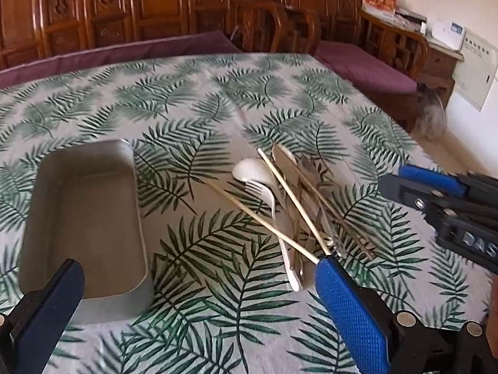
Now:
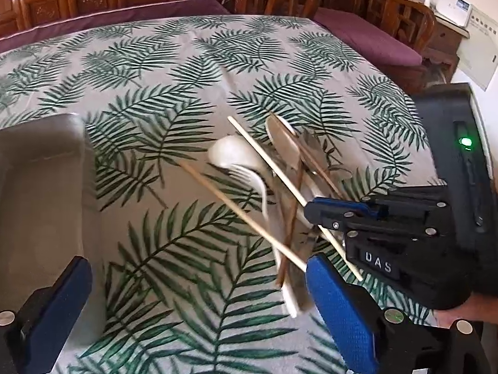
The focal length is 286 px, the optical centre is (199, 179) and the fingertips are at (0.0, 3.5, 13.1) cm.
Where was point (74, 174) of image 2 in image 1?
[122, 189]
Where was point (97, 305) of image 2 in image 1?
[147, 284]
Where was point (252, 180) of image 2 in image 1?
[263, 194]
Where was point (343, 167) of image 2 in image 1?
[334, 184]
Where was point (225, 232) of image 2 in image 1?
[243, 232]
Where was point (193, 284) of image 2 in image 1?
[219, 268]
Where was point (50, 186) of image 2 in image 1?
[101, 198]
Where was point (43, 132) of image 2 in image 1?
[94, 155]
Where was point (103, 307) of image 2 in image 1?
[151, 286]
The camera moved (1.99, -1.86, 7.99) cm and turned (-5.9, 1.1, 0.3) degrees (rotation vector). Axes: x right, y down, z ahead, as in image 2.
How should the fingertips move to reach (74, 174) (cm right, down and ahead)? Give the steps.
Same point in image 1: (122, 189)
Lens distortion: too large to triangulate
Depth by eye ≈ 27.2 cm
Right of the camera ≈ -12.8 cm
Down from the camera ≈ -0.5 cm
Offset = (right, down, depth) - fingertips = (-12.8, -0.5, 27.2) - (0.0, 3.5, 13.1) = (-12.8, -4.0, 14.1) cm
Between the fingers? no
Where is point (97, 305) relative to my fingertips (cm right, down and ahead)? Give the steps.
Same point in image 1: (147, 284)
Lens distortion: too large to triangulate
Depth by eye ≈ 17.1 cm
Right of the camera ≈ -6.9 cm
Down from the camera ≈ 8.5 cm
Offset = (right, down, depth) - fingertips = (-6.9, 8.5, 17.1) - (0.0, 3.5, 13.1) = (-6.9, 5.0, 4.0) cm
Between the fingers? no
